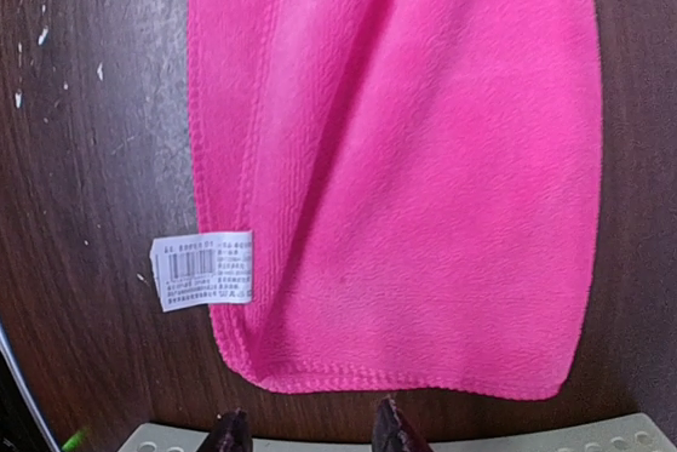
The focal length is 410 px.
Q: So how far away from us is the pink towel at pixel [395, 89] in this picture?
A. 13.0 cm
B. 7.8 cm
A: A
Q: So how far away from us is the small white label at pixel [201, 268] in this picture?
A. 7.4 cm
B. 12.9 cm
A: B
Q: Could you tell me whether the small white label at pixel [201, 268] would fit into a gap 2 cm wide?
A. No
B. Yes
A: A
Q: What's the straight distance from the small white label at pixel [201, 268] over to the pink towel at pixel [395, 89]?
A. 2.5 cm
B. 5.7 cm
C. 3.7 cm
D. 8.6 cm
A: D
